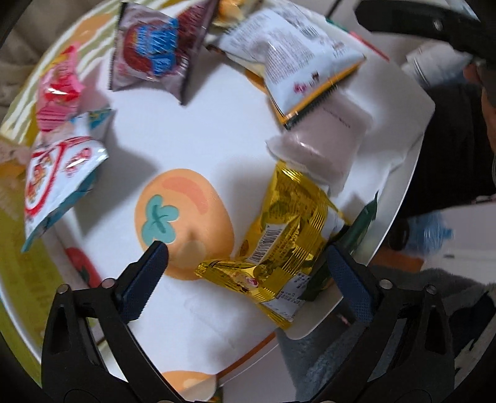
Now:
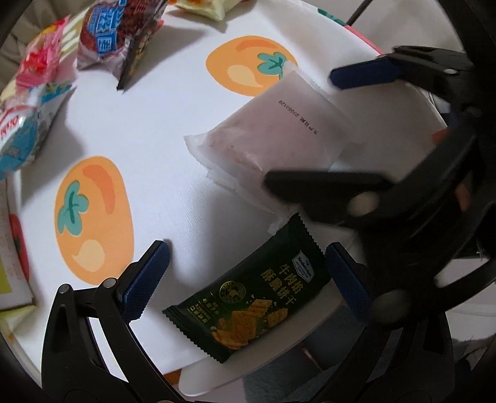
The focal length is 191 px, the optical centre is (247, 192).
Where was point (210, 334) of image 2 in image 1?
moved
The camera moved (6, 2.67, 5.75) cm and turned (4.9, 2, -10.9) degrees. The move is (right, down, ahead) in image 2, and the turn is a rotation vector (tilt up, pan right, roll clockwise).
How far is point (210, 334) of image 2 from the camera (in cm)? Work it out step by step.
Match in image 1: it moved, so can't triangulate
Depth by eye: about 8.4 cm
